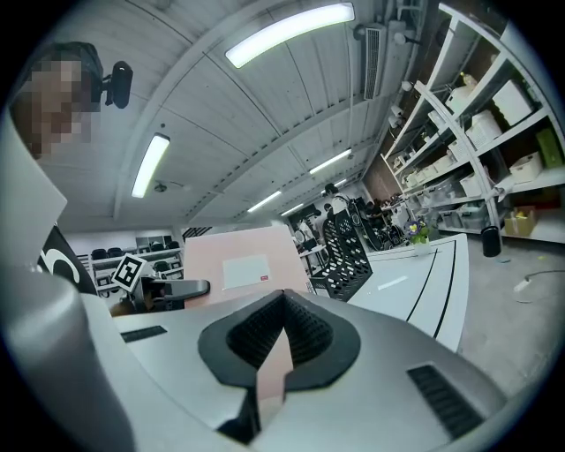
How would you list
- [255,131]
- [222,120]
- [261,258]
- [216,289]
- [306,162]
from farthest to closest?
[306,162], [255,131], [222,120], [261,258], [216,289]

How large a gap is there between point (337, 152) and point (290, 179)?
1748mm

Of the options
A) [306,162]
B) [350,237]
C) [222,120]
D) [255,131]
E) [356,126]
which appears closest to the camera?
[350,237]

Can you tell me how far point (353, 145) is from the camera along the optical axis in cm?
349.6

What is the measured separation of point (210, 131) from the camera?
1.617 metres

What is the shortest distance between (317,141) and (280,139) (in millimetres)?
1124

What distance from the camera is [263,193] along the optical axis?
14.778 feet

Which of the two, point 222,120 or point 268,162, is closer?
point 222,120

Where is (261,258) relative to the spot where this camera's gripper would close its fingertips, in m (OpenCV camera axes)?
(-0.038, 0.015, 0.160)

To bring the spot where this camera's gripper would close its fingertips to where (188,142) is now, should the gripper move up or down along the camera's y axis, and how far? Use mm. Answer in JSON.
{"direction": "up", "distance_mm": 1325}

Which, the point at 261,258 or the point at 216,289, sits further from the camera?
the point at 261,258

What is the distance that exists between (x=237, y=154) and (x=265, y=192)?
216.4 centimetres

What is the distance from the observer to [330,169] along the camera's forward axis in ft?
14.763

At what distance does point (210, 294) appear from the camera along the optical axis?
0.209m

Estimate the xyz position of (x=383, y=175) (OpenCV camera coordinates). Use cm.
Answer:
(351.8, -176.2, 388.9)

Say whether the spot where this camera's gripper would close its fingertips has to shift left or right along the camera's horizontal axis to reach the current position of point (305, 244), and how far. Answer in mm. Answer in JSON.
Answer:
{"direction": "right", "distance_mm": 428}

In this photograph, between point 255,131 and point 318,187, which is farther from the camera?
point 318,187

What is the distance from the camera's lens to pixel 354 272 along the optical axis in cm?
49.1

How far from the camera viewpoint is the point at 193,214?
3372mm

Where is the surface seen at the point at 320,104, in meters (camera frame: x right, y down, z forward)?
(0.662, -2.152, 1.846)

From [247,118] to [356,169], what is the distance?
15.410 ft

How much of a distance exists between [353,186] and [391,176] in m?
1.695

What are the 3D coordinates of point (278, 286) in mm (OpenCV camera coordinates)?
(-10, 116, 238)

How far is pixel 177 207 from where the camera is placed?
9.510ft

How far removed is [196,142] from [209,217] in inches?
115.66

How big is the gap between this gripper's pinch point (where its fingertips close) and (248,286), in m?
0.151

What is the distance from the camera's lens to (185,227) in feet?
11.355
